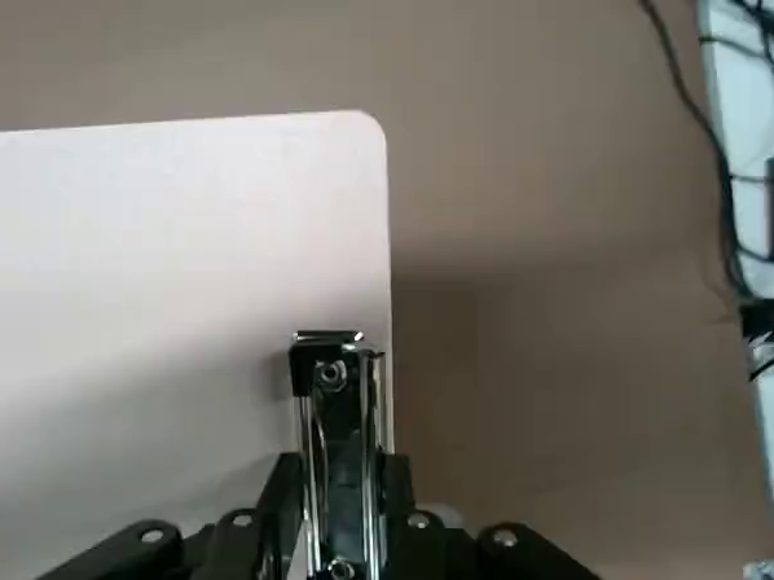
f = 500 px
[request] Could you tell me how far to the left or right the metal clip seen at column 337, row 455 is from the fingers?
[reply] 0.2 centimetres to the left
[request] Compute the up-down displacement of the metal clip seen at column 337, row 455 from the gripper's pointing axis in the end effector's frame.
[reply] 1.0 centimetres up
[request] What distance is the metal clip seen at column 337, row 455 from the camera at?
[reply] 15.1 centimetres
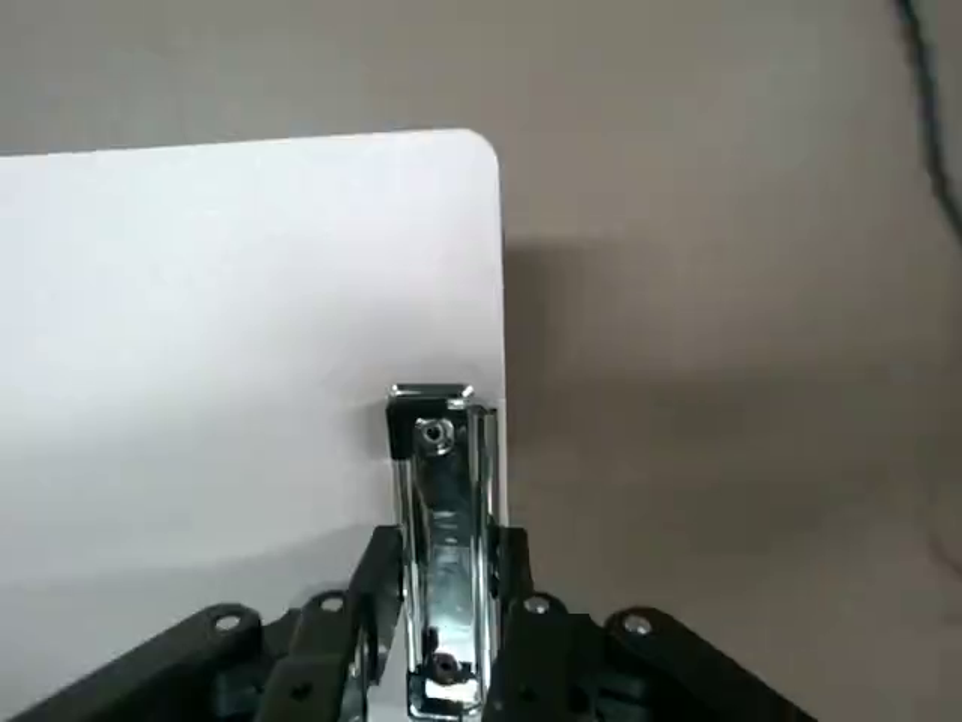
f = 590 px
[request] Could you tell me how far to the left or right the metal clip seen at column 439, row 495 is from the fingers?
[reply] 0.3 centimetres to the left
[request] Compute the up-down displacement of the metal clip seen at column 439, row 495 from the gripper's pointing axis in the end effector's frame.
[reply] 2.0 centimetres up
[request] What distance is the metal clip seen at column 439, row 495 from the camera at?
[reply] 14.7 centimetres
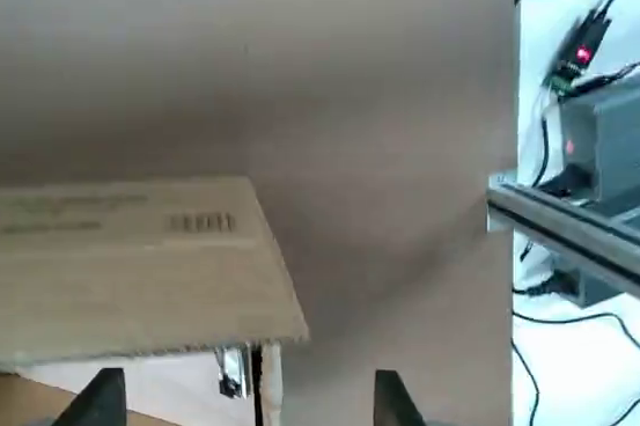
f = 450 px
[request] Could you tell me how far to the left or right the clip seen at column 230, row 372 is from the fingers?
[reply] 3.8 centimetres to the left
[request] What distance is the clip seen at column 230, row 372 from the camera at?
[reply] 41.5 centimetres
